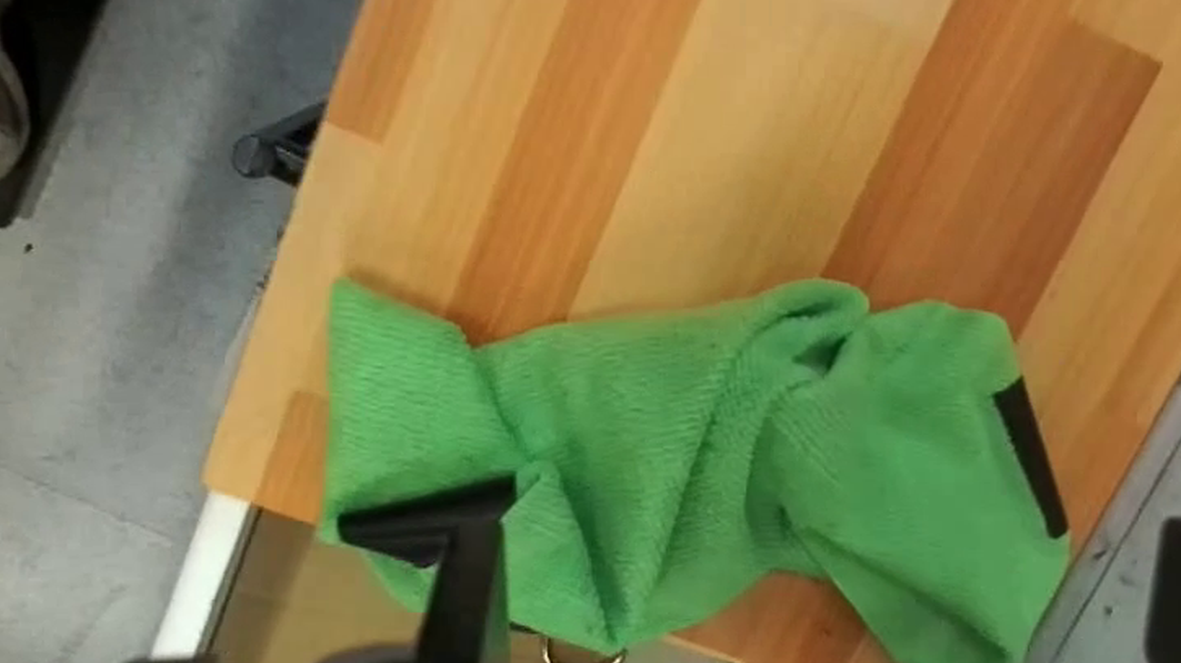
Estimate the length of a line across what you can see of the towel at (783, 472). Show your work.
Actual span ≈ 19.5 cm
Edges: (329, 423), (1057, 503)
Span in the image = √((1057 − 329)² + (503 − 423)²) = 732 px
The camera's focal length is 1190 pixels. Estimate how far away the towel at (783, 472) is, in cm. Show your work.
Depth = focal length × actual span / span in the image = 1190 × 19.5 / 732 = 31.7 cm
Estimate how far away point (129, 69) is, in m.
0.82
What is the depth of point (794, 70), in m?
0.30
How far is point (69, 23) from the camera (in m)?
0.79
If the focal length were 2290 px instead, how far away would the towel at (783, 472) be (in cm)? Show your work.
Depth = focal length × actual span / span in the image = 2290 × 19.5 / 732 = 61.0 cm
